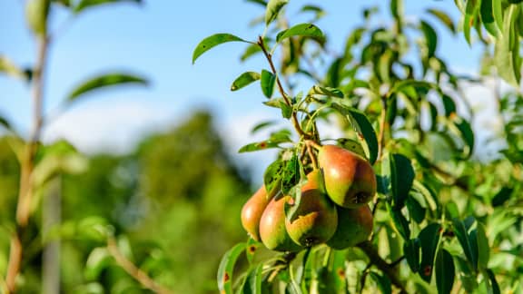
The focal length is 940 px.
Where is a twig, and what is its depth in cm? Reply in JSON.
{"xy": [281, 88], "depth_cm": 112.3}
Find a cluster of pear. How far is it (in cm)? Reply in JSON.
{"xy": [317, 206], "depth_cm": 108.8}
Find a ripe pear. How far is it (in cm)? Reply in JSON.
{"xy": [313, 214], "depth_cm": 107.7}
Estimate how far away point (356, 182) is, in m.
1.071
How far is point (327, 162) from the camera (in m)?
1.100
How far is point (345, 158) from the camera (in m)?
1.094
